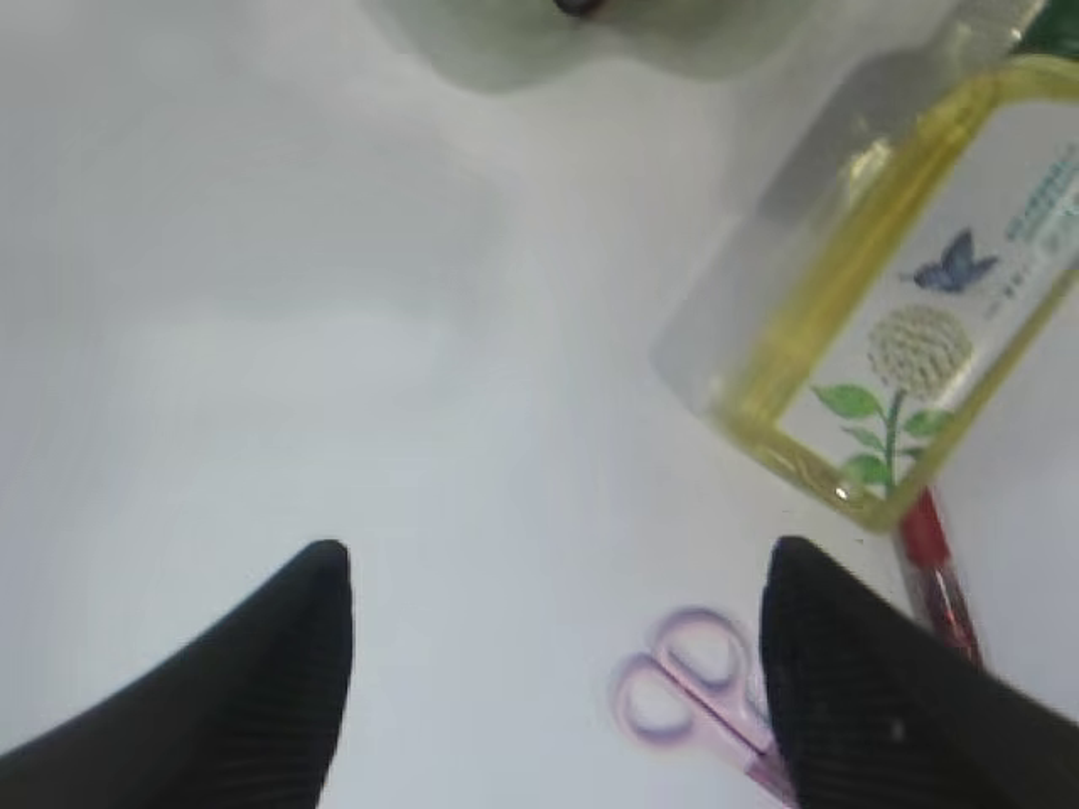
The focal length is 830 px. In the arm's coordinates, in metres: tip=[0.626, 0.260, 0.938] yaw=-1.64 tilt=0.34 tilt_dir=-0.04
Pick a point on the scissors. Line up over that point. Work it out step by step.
Scissors: pixel (725, 720)
Going straight down, the gripper lands at: (554, 453)
Offset right in the image ≈ 0.062 m
Offset up in the image ≈ -0.094 m
Image right, in the arm's axes = (cos(yaw), sin(yaw)) = (cos(-1.64), sin(-1.64)) = (-0.069, -0.998)
Image up, in the arm's axes = (-sin(yaw), cos(yaw)) = (0.998, -0.069)
Move = offset right * image right + offset up * image up = 0.062 * (-0.069, -0.998) + (-0.094) * (0.998, -0.069) = (-0.098, -0.055) m
Target = tip + move = (0.626, 0.260) + (-0.098, -0.055) = (0.528, 0.205) m
Distance to move = sqrt((-0.098)^2 + (-0.055)^2) = 0.112 m
Lined up to begin with (within 0.02 m)? 0.112 >= 0.02, so no
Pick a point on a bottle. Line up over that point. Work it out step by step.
Bottle: pixel (931, 287)
Going straight down, the gripper lands at: (554, 453)
Offset right in the image ≈ 0.102 m
Offset up in the image ≈ 0.054 m
Image right, in the arm's axes = (cos(yaw), sin(yaw)) = (cos(-1.64), sin(-1.64)) = (-0.069, -0.998)
Image up, in the arm's axes = (-sin(yaw), cos(yaw)) = (0.998, -0.069)
Move = offset right * image right + offset up * image up = 0.102 * (-0.069, -0.998) + 0.054 * (0.998, -0.069) = (0.047, -0.106) m
Target = tip + move = (0.626, 0.260) + (0.047, -0.106) = (0.673, 0.154) m
Distance to move = sqrt(0.047^2 + (-0.106)^2) = 0.116 m
Lined up to begin with (within 0.02 m)? 0.116 >= 0.02, so no
